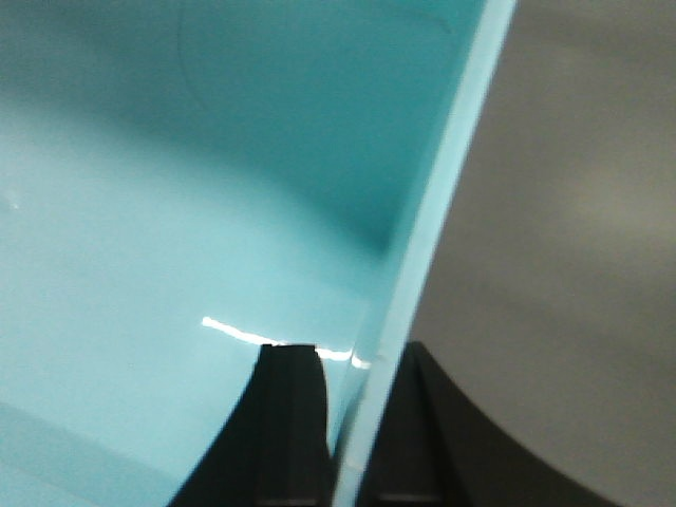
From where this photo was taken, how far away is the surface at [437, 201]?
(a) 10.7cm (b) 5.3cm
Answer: a
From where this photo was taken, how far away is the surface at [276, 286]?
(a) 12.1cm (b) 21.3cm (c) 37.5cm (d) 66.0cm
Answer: b
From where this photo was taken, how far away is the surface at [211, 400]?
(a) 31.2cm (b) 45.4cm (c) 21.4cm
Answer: c
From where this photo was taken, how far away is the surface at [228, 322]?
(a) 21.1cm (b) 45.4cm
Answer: a
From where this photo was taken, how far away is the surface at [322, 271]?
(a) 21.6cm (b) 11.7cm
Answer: a
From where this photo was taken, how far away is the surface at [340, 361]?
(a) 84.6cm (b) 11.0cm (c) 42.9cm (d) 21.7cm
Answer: d
